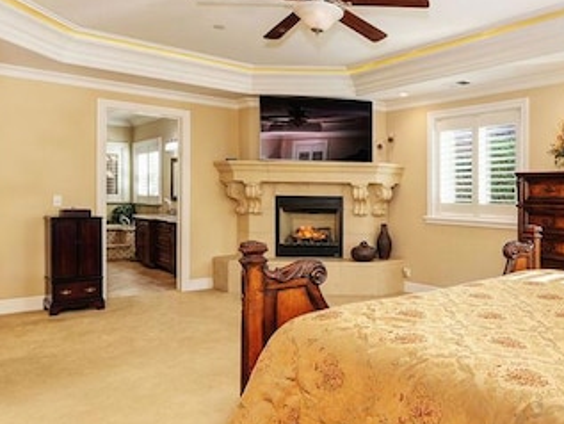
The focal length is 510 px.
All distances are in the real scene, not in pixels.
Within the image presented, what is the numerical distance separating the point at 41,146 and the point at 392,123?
389 cm

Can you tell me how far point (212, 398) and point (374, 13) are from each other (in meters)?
3.10

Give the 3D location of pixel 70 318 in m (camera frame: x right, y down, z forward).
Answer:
(-1.94, 1.00, 5.46)

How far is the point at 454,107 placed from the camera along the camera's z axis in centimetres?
562

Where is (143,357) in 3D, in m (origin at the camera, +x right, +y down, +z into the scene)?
(-0.97, 1.06, 4.11)

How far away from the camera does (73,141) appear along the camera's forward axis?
19.8 ft

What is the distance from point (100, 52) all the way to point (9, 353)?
2811 mm

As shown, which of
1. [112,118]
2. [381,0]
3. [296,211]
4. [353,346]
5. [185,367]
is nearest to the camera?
[353,346]

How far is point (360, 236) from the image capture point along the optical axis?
21.3ft

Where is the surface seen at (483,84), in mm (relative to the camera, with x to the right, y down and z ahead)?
(2151, -1364, 5146)

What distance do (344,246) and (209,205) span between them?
180 centimetres

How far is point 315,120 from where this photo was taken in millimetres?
6370

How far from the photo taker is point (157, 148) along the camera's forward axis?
31.8ft

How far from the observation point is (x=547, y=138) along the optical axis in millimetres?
4624

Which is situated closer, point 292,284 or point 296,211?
point 292,284

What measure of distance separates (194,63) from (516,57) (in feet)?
11.3

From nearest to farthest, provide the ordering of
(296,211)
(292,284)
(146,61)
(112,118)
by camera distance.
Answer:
1. (292,284)
2. (146,61)
3. (296,211)
4. (112,118)

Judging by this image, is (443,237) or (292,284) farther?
(443,237)

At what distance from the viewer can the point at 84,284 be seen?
570cm

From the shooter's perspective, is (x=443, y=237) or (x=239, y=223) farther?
(x=239, y=223)

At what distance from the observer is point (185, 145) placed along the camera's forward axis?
669cm

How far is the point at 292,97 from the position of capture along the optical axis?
634 cm

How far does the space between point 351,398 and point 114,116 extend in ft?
29.4
